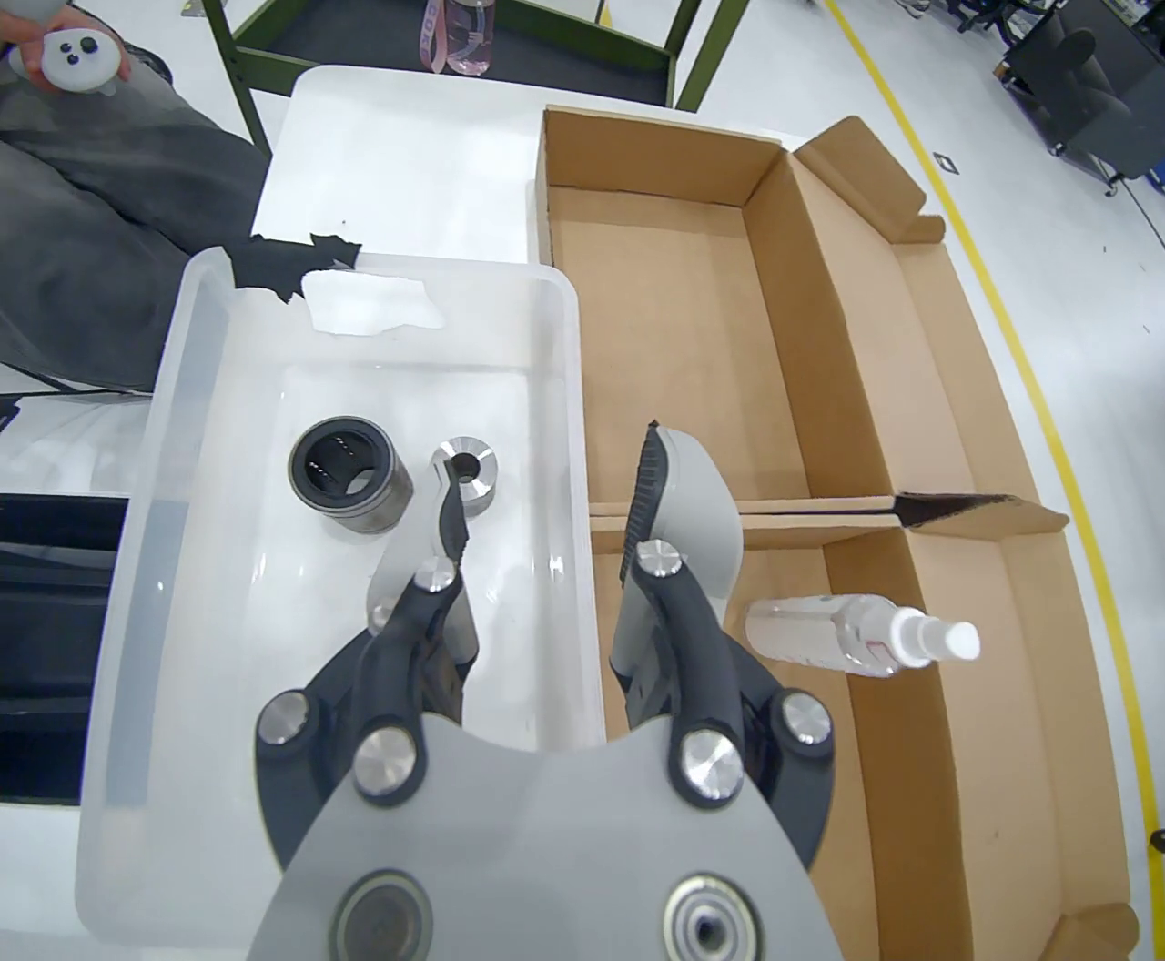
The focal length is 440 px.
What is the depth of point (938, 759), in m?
0.231
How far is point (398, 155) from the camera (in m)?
0.378
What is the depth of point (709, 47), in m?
0.472
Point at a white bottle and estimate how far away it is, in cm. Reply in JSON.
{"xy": [867, 635], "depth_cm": 19.9}
